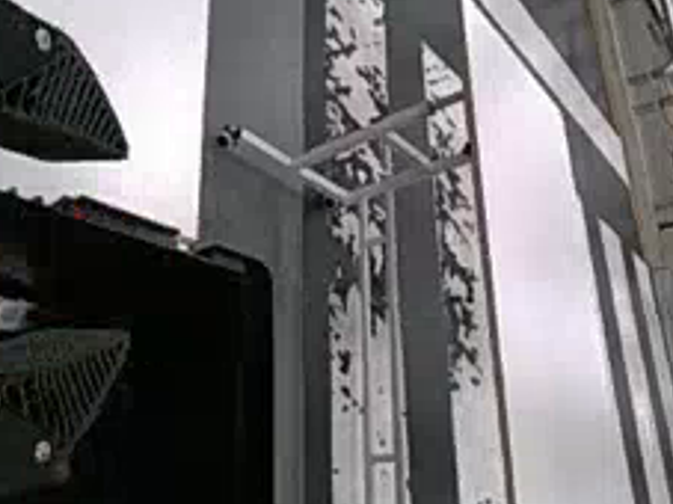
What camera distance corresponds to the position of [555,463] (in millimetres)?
1137

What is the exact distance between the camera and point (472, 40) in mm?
1348

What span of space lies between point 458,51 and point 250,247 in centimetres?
209.2

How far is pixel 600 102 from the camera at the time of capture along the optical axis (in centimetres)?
593.6

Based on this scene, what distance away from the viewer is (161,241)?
369 mm

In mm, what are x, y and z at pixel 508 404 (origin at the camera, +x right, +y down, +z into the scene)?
(277, 246, 1044)

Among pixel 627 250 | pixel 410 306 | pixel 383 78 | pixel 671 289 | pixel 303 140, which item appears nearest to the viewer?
pixel 303 140

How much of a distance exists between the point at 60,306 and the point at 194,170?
21.5 cm

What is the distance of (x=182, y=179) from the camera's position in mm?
590

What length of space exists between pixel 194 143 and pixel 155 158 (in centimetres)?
5.3

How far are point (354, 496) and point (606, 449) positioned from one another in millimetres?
751

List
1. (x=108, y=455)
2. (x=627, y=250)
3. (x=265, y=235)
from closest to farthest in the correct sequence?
(x=108, y=455) < (x=265, y=235) < (x=627, y=250)

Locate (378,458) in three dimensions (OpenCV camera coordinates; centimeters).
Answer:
(10.7, 53.7, 168.8)

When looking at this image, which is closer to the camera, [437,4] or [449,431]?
[449,431]

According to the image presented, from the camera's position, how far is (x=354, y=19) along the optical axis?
253.2cm

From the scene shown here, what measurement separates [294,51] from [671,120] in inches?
238.37

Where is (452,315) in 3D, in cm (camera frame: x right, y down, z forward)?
(45.9, 25.3, 257.7)

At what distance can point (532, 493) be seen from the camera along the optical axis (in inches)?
40.72

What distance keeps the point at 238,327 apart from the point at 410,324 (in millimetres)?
1922

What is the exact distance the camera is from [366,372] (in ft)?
5.848

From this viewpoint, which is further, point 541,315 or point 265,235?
point 265,235

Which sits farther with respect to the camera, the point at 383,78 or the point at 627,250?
the point at 627,250

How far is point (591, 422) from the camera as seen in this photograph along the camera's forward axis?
134.6cm
